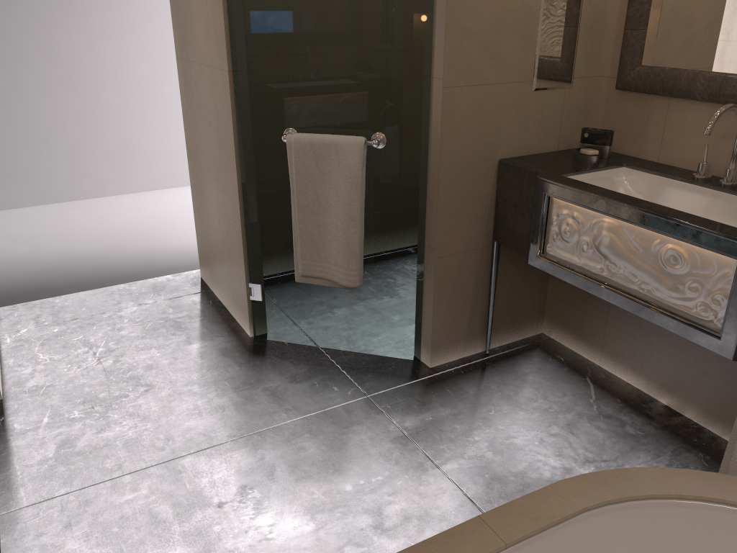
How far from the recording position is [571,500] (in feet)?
4.01

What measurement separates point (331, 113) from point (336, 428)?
377 cm

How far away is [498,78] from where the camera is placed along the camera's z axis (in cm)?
233

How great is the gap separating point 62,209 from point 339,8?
275 cm

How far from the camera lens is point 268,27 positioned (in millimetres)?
5478

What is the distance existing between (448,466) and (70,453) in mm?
1280

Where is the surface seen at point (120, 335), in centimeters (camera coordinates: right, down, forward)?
(-114, 27, 293)

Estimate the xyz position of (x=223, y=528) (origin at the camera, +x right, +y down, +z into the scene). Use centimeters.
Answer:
(-42, 73, 186)

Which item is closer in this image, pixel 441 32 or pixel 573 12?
pixel 441 32

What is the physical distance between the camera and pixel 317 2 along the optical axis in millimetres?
5385

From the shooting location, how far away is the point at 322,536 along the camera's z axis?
183cm

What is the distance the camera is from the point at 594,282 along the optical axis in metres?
2.09

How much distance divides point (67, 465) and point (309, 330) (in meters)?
3.36

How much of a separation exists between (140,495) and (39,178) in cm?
356

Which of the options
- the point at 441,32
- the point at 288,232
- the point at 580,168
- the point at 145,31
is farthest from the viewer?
the point at 288,232

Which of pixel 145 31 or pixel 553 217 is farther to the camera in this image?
pixel 145 31

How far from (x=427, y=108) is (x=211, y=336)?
262cm

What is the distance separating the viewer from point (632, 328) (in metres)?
2.50

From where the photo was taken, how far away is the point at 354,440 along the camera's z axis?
224 cm

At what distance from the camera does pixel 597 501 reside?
4.00 ft

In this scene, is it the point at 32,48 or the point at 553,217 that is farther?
the point at 32,48

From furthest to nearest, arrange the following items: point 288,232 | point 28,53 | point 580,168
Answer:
point 288,232 → point 28,53 → point 580,168

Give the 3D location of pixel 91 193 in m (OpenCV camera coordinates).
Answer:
(-2.16, -0.65, 4.97)
